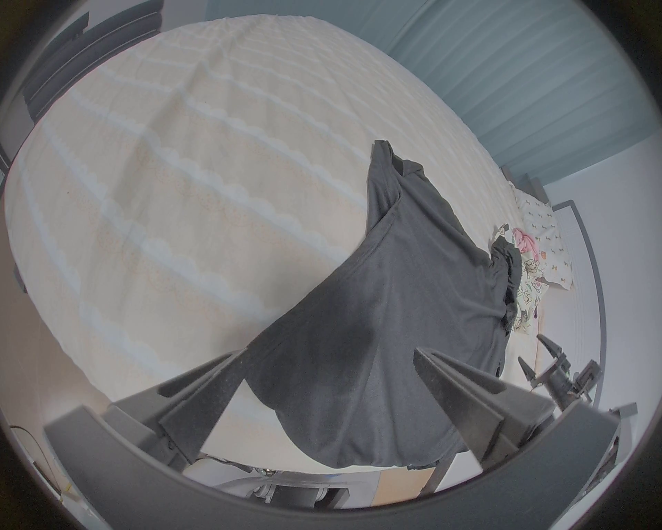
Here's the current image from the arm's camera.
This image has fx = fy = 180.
Q1. Give the depth of the spot at pixel [405, 398] relative to the camera. Use cm. Tell me briefly.
A1. Approximately 16.4 cm.

Q2. Distance of the spot at pixel [323, 270] from the lens, in cm? Answer in a sentence.
A2. The camera is 16.0 cm from the spot at pixel [323, 270].

Q3. Which has the larger distance to the camera, the spot at pixel [351, 134] or the spot at pixel [263, 205]? Tell me briefly.
A3. the spot at pixel [351, 134]

Q4. Which has the larger distance to the camera, the spot at pixel [375, 175] or the spot at pixel [419, 177]? Answer in a sentence.
A4. It would be the spot at pixel [419, 177].

